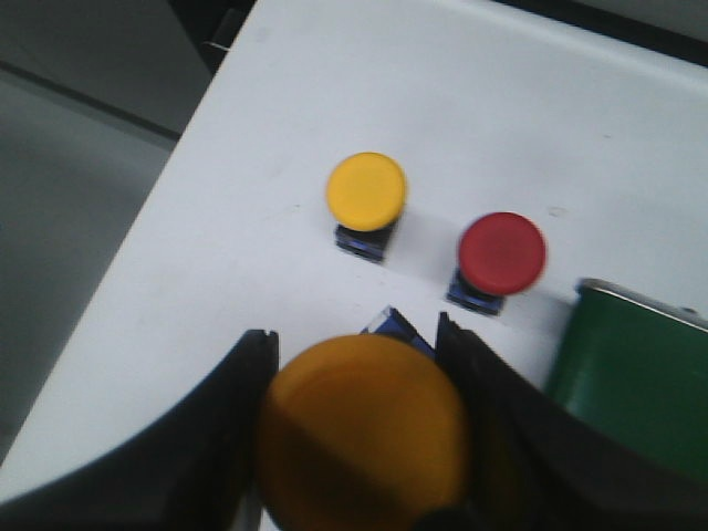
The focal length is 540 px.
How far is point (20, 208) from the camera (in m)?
1.14
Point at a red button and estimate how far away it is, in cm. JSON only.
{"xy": [499, 254], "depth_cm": 23.6}
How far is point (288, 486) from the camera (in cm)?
9.3
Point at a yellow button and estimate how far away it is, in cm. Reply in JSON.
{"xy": [364, 437], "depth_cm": 9.4}
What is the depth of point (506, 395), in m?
0.09
